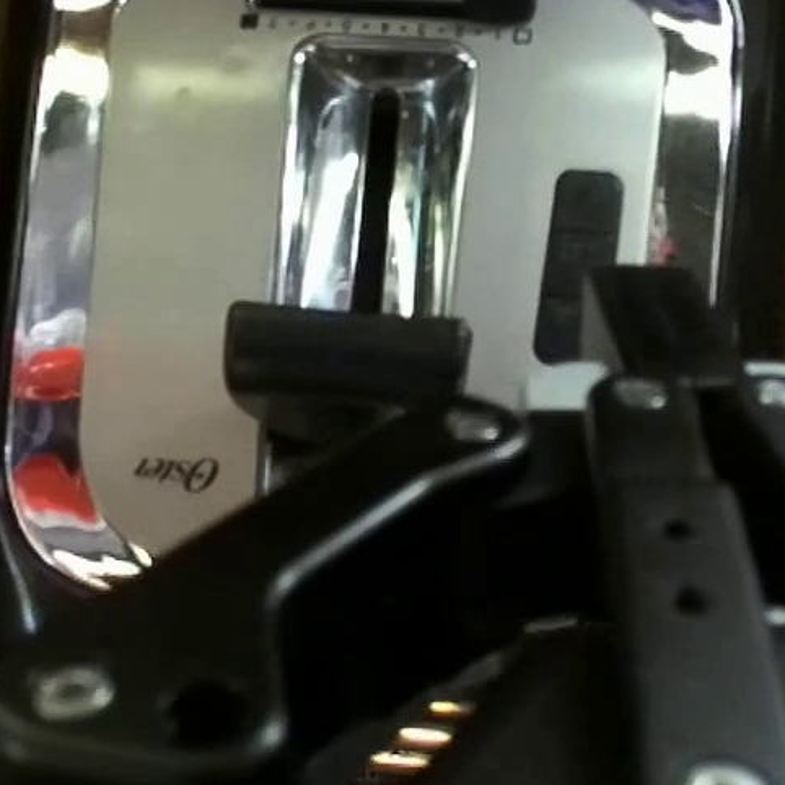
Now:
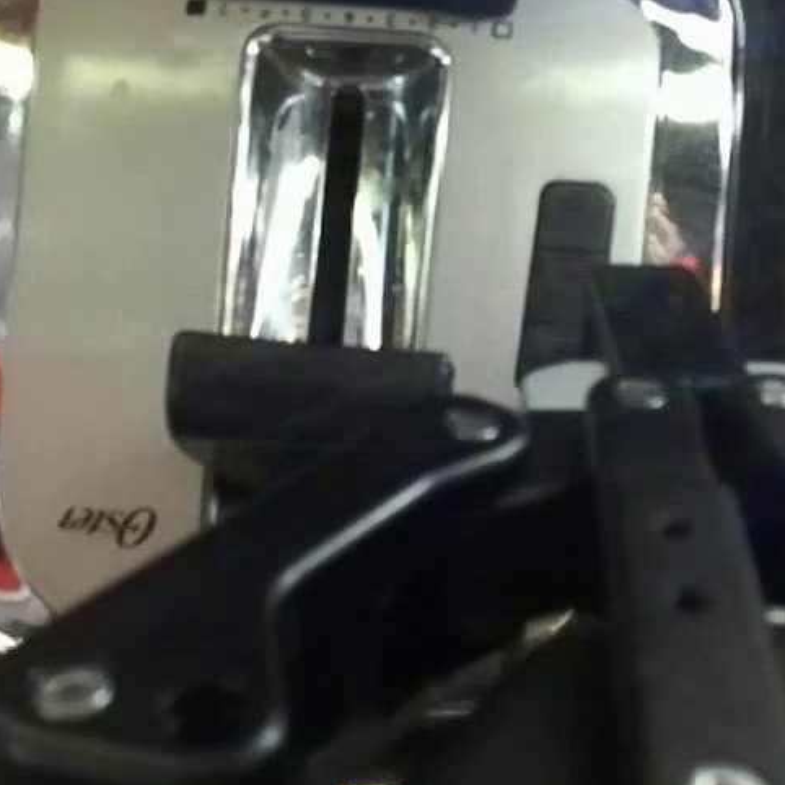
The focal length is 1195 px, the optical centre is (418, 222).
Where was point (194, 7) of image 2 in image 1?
[247, 21]
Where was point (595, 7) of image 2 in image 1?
[607, 14]
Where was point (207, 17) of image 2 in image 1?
[259, 29]
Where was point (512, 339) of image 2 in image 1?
[530, 310]
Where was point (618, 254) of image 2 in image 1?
[626, 236]
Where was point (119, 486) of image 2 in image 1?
[186, 439]
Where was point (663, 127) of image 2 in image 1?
[668, 122]
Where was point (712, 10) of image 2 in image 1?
[714, 15]
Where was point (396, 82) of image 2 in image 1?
[427, 84]
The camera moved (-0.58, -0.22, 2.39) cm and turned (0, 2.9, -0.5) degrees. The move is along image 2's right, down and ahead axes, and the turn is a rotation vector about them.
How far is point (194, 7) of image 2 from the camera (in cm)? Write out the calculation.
In image 1: (247, 21)
Lens distortion: small
With the camera's turn undone = (247, 21) rotated by (0, -2.9, 0.5) degrees = (187, 18)
Parallax in y = 18 - 7 = 11 px
Pixels from centre = 18 - 222 = -204 px
Depth = (focal length * move down - pixels from centre * move ahead) / parallax = (1195 * (-0.22) - (-204) * 2.39) / 11 = (-262.9 - (-487.56)) / 11 = 224.66 / 11 = 20.4 cm
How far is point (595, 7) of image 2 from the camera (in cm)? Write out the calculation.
In image 1: (607, 14)
Lens distortion: small
With the camera's turn undone = (607, 14) rotated by (0, -2.9, 0.5) degrees = (547, 17)
Parallax in x = 547 - 595 = -48 px
Pixels from centre = 547 - 418 = 129 px
Depth = (focal length * move right - pixels from centre * move ahead) / parallax = (1195 * (-0.58) - 129 * 2.39) / (-48) = (-693.1 - 308.31) / (-48) = -1001.41 / (-48) = 20.9 cm
